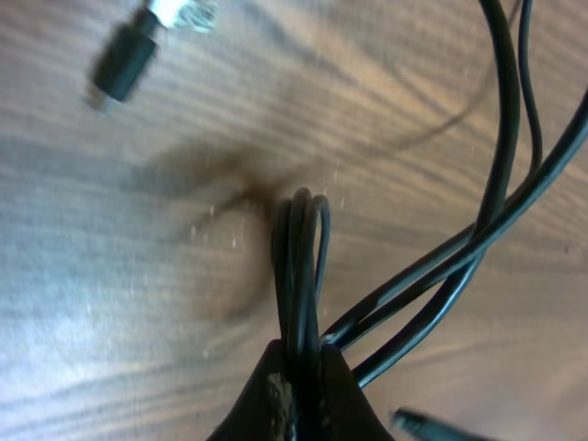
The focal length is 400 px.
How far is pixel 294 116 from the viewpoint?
0.162 meters

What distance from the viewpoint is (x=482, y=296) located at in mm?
302

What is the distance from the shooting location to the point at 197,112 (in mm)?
145

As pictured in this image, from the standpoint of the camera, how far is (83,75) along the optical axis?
0.410 ft

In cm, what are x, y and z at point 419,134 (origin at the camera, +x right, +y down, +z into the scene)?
(6.3, -4.3, 19.7)

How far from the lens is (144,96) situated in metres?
0.135

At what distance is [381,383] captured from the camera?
0.294m

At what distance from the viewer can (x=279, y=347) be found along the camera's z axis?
0.088 metres

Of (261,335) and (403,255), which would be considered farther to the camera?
(403,255)

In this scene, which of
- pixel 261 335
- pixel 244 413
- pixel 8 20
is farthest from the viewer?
pixel 261 335

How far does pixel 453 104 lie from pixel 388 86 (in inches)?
1.71

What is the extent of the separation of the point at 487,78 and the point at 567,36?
0.060 meters

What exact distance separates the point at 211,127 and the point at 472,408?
40.4 cm

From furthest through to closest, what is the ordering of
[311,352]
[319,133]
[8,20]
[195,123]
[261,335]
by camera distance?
1. [261,335]
2. [319,133]
3. [195,123]
4. [8,20]
5. [311,352]

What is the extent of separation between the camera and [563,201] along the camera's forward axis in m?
0.292

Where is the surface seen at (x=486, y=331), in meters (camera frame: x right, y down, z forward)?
(0.165, 0.096, 0.334)

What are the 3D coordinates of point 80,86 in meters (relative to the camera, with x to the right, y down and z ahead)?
(-0.066, -0.041, 0.126)

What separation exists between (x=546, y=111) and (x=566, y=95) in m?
0.017

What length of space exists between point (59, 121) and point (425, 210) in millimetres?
180

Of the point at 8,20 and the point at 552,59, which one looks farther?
the point at 552,59

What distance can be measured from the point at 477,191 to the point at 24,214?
0.746 ft

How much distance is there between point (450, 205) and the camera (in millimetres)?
233

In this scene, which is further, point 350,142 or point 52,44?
point 350,142
